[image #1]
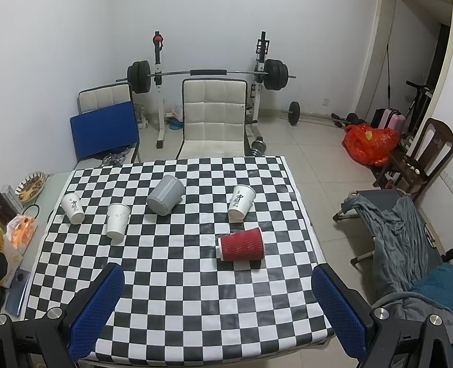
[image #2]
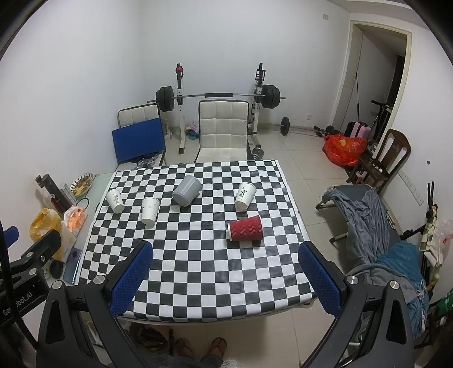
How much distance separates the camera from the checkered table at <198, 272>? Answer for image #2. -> That's 52.6 centimeters.
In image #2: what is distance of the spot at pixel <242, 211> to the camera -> Somewhere near 69.7 centimeters.
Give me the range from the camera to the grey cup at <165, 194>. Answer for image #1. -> Roughly 65.6 centimeters from the viewpoint.
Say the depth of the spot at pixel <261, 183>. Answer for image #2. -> Close to 80.8 centimeters.
